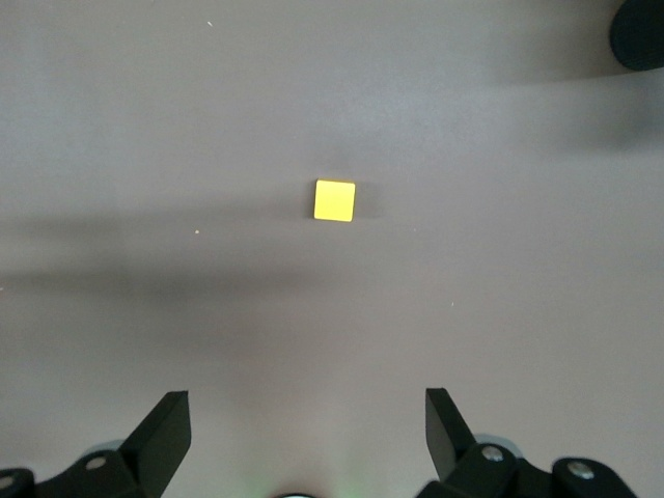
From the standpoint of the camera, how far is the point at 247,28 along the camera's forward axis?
51.2 centimetres

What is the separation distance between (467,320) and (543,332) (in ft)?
0.394

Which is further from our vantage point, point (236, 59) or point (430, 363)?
point (430, 363)

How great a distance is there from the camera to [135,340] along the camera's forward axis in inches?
24.32

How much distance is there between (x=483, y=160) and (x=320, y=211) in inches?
9.33

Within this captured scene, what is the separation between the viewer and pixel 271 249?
22.90 inches

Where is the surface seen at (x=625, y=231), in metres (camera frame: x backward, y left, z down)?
(-0.571, -0.418, -0.027)

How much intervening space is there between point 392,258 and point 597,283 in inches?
12.11

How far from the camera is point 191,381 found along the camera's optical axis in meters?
0.633

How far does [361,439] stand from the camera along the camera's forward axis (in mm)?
658

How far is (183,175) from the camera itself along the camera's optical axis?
1.827ft

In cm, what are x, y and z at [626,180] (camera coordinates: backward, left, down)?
(-55.4, -40.6, -9.8)

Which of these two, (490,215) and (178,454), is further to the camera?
(490,215)

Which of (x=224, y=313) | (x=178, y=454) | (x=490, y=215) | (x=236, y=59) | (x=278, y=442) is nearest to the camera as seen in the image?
(x=178, y=454)

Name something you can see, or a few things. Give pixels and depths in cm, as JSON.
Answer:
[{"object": "block", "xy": [335, 200], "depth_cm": 51.7}]

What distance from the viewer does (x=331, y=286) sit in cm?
59.4

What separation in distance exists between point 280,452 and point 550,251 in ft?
1.744

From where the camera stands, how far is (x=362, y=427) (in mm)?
652
